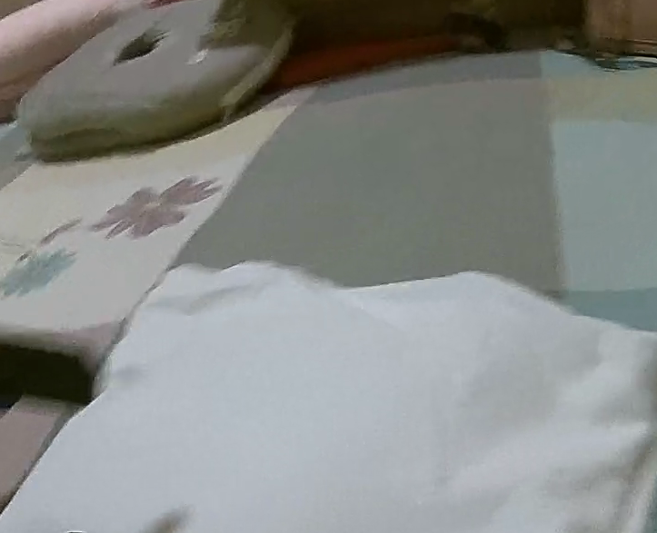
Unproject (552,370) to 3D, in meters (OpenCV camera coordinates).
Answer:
(0.079, 0.035, 0.227)

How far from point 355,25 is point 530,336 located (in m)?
0.67

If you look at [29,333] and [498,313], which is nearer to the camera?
[498,313]

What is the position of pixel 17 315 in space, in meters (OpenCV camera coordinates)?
(-0.212, 0.028, 0.430)

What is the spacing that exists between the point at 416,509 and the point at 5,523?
15.7 cm

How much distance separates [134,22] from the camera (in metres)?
0.84

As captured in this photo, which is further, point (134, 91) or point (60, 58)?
point (60, 58)

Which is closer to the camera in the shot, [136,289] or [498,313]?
[498,313]

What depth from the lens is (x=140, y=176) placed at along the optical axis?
611mm

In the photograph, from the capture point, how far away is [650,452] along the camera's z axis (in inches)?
8.00

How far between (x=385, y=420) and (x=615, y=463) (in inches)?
3.05

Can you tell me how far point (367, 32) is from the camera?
0.82 meters

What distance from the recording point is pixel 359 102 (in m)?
0.63

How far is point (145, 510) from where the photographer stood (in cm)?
21.7

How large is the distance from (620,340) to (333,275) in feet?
0.56

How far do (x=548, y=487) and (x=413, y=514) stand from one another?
0.138 feet

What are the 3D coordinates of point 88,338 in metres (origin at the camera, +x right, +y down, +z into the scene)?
(-0.138, 0.038, 0.373)

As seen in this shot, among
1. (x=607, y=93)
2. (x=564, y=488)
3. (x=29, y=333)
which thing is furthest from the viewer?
(x=607, y=93)

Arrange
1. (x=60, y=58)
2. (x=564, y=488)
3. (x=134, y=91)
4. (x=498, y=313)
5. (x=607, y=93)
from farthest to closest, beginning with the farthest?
(x=60, y=58)
(x=134, y=91)
(x=607, y=93)
(x=498, y=313)
(x=564, y=488)

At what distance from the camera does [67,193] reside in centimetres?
63.1

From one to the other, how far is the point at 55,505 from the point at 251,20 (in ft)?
2.12

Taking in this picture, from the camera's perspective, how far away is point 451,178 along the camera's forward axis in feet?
1.45

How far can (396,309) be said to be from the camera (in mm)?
272
